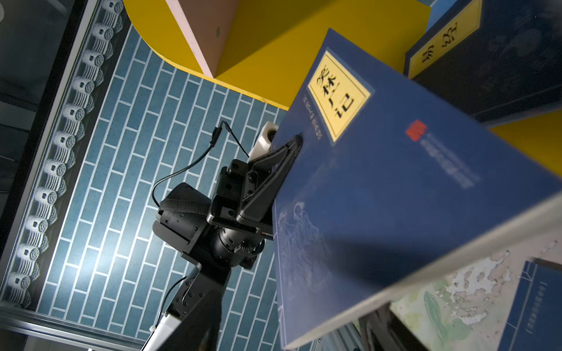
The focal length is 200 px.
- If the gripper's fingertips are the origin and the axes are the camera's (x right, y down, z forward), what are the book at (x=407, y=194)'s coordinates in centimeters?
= (3.8, -4.7, -3.5)
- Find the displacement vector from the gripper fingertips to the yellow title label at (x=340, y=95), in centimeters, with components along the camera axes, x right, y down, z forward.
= (3.3, -9.8, 2.1)
